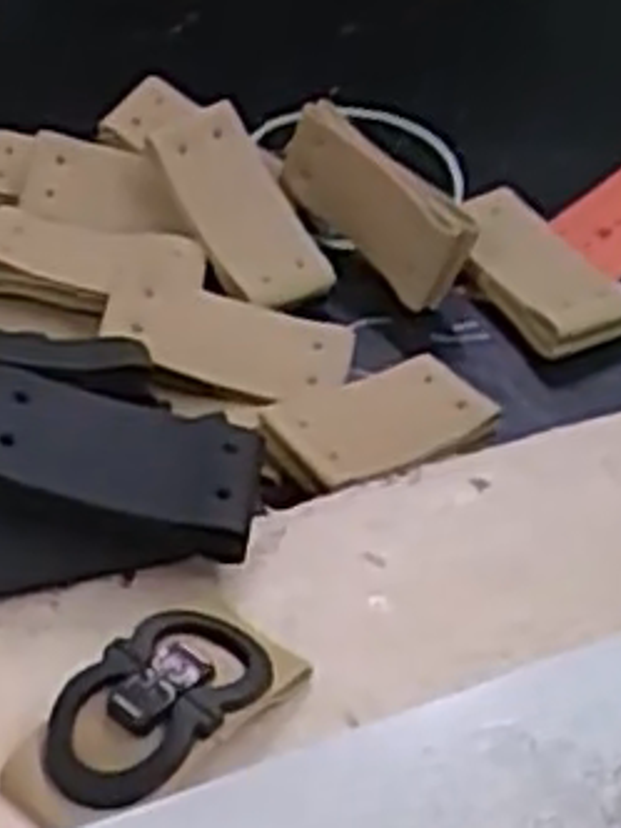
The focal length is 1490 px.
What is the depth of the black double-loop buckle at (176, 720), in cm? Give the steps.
Opposite edges: (55, 788), (237, 626)
Actual size ≈ 4.5 cm
Size in pixels = √((237 − 55)² + (788 − 626)²) = 244 px
Depth = focal length × actual size / size in pixels = 1490 × 4.5 / 244 = 27.5 cm
